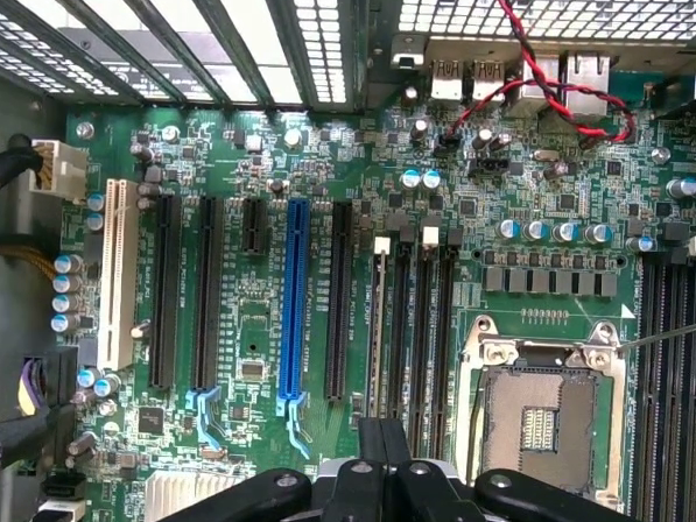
Query: What's the range from the camera to pixel (331, 303)? Tell me briefly.
Result: I'd say 0.205 meters.
Query: How far back from the lens is pixel (672, 37)? Tell me briefly.
Result: That's 0.173 meters.
Query: What is the depth value of pixel (260, 240)? Tell me briefly.
Result: Maybe 0.208 meters.
Query: Estimate depth: pixel (469, 161). Tell me briefly.
Result: Estimated at 0.214 meters.
Query: i need the depth for pixel (53, 393)
Tell me briefly.
Result: It's roughly 0.200 meters from the lens.
Query: Depth estimate for pixel (309, 330), please. Tell me briefly.
Result: About 0.217 meters from the camera.
